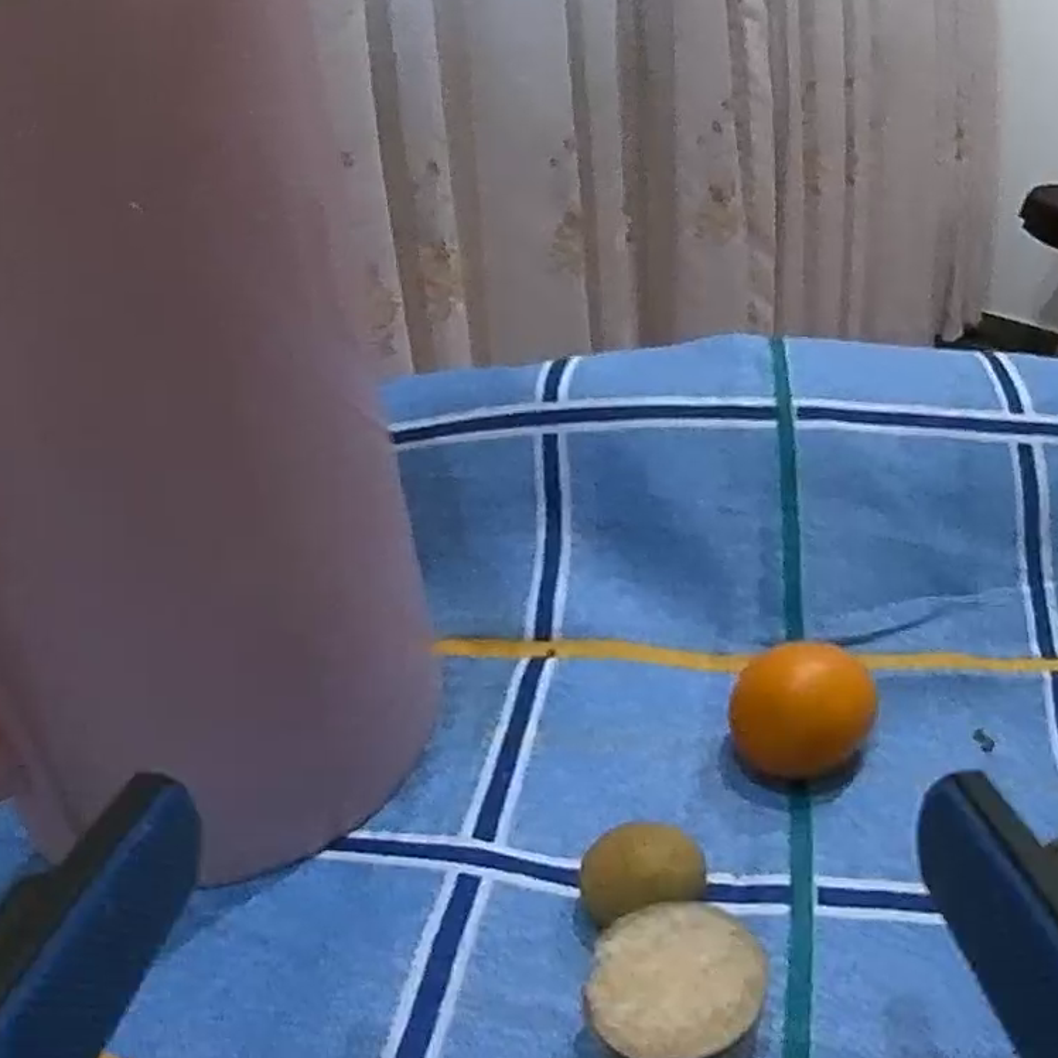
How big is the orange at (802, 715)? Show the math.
True size ≈ 3.4 cm
Opposite edges: (802, 642), (802, 780)
Size in pixels = 780 - 642 = 138 px
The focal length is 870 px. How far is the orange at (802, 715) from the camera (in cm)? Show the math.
Depth = focal length * true size / size in pixels = 870 * 3.4 / 138 = 21.4 cm
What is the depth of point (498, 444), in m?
0.29
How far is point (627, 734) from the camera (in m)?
0.23
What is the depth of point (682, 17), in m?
1.04
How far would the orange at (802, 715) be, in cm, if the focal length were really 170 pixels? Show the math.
Depth = focal length * true size / size in pixels = 170 * 3.4 / 138 = 4.2 cm
